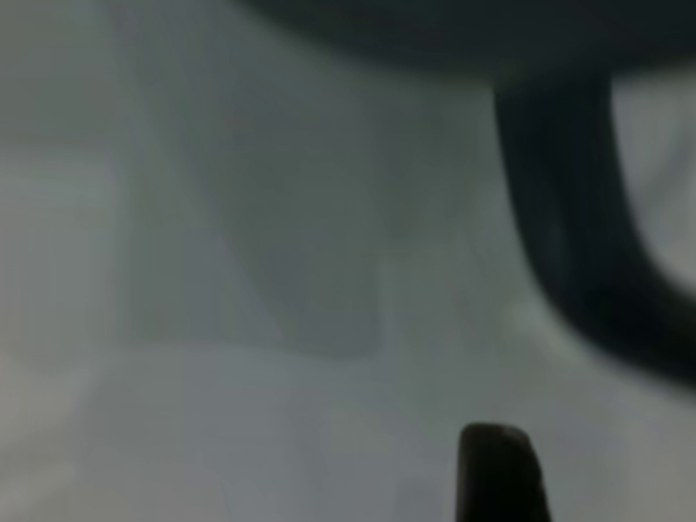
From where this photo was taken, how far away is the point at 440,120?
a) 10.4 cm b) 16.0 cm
b
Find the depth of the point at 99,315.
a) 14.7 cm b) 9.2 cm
a
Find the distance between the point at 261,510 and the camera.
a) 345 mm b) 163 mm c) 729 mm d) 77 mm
b
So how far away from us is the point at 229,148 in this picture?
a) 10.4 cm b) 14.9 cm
b
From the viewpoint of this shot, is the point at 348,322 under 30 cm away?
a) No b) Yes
b
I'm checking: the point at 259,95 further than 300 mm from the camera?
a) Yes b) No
b
